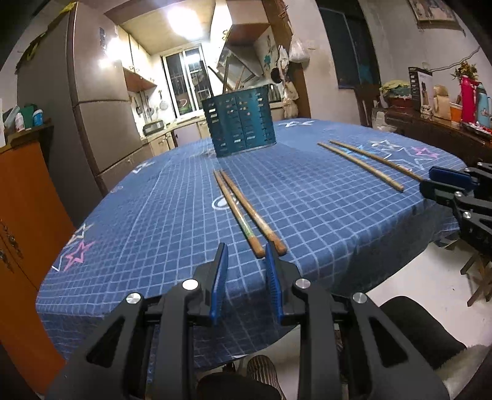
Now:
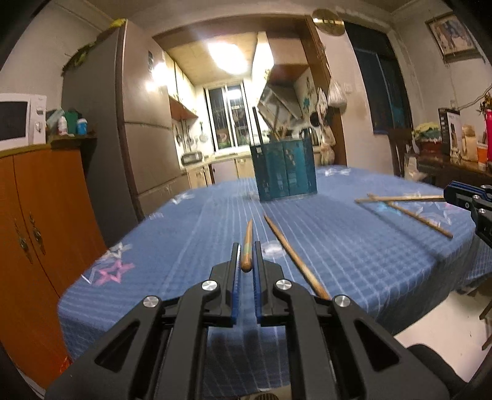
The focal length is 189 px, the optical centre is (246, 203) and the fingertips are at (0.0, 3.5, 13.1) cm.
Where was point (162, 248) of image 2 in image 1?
[120, 219]
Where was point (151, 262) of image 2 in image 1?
[110, 235]
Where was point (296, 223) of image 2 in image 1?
[252, 173]
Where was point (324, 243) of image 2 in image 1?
[282, 190]
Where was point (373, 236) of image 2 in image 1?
[337, 181]
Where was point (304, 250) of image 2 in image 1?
[259, 199]
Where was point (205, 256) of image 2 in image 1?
[158, 219]
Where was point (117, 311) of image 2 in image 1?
[83, 292]
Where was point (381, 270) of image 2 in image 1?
[347, 215]
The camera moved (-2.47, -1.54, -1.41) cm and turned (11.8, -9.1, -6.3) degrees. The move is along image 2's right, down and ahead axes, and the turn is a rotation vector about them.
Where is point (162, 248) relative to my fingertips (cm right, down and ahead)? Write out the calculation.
In image 1: (120, 219)
Lens distortion: too large to triangulate
Estimated depth: about 29.3 cm
Right of the camera: about -14.3 cm
Down from the camera: about 7.7 cm
Offset = (right, down, depth) - fingertips = (-14.3, 7.7, 29.3) - (0.0, 3.5, 13.1) = (-14.3, 4.2, 16.2) cm
Between the fingers? no
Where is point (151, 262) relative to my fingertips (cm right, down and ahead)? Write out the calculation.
In image 1: (110, 235)
Lens distortion: too large to triangulate
Estimated depth: about 24.8 cm
Right of the camera: about -14.2 cm
Down from the camera: about 8.9 cm
Offset = (right, down, depth) - fingertips = (-14.2, 8.9, 24.8) - (0.0, 3.5, 13.1) = (-14.2, 5.4, 11.7) cm
Between the fingers? no
